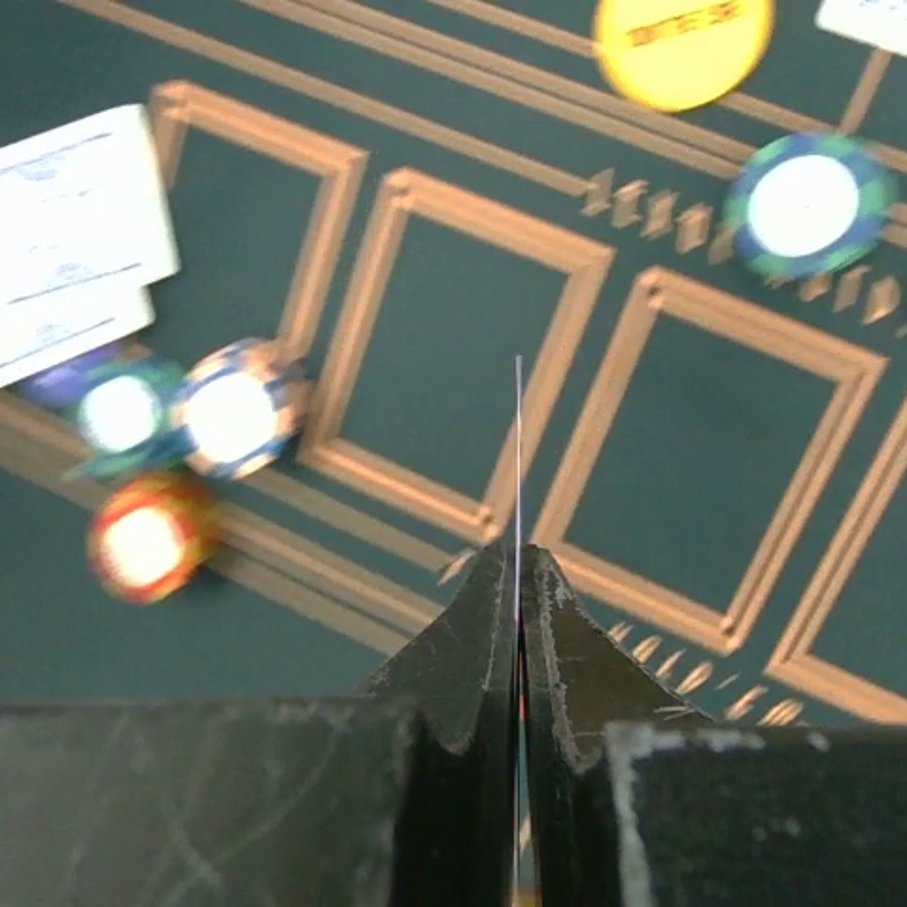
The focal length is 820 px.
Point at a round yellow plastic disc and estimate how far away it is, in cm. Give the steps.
Pixel: (681, 48)
Endpoints: (598, 55), (760, 55)
Size in the image = 760 - 598 = 162 px
True size ≈ 4.9 cm
Depth = focal length * true size / size in the image = 820 * 4.9 / 162 = 24.8 cm
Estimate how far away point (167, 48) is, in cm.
28.9
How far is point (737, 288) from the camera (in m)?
0.259
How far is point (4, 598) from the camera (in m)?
0.359
